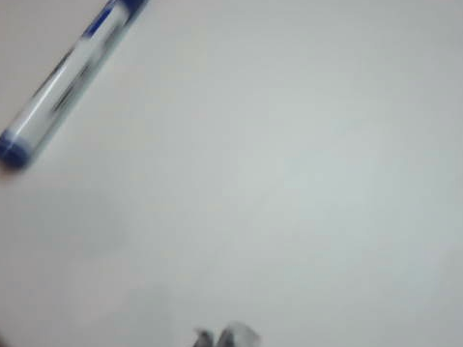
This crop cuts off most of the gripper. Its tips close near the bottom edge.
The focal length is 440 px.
The forward offset of the blue marker at column 65, row 78 from the gripper's fingertips along the tool axis is 16 centimetres.
To line the gripper up with the blue marker at column 65, row 78, it needs to move 10 centimetres left.
